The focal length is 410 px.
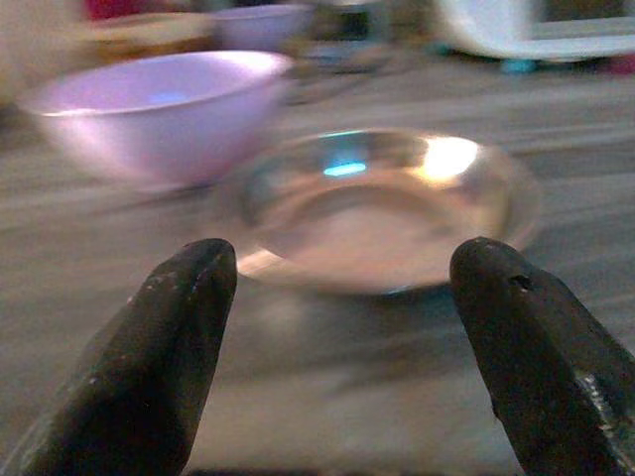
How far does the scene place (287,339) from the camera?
0.480ft

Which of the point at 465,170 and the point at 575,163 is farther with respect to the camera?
the point at 575,163

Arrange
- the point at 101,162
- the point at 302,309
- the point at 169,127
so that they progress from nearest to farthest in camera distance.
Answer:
the point at 302,309
the point at 169,127
the point at 101,162

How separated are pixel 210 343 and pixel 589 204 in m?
0.205

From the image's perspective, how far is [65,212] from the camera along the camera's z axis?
0.785ft

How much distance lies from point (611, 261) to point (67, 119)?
0.851ft

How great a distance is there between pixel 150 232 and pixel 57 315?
0.062 m

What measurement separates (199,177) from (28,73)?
0.807 feet

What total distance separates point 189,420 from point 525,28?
1.516 feet

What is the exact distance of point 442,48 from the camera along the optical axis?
1.680 feet

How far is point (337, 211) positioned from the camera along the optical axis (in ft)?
0.693

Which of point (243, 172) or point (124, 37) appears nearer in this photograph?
point (243, 172)

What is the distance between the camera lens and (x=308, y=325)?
151 millimetres

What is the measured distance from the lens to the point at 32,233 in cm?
22.3

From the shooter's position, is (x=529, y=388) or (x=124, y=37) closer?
(x=529, y=388)

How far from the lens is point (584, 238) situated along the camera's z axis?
0.182 m

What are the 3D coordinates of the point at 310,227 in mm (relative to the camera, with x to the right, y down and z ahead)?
(-7, -6, 201)

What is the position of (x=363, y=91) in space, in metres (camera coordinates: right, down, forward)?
(0.039, -0.146, 0.396)

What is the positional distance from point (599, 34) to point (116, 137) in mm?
439

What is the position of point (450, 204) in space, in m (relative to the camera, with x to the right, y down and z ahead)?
(0.064, -0.017, 0.203)

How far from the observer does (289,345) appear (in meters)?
0.144

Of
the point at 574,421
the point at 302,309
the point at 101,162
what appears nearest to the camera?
the point at 574,421

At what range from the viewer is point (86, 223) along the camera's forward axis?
0.228 m
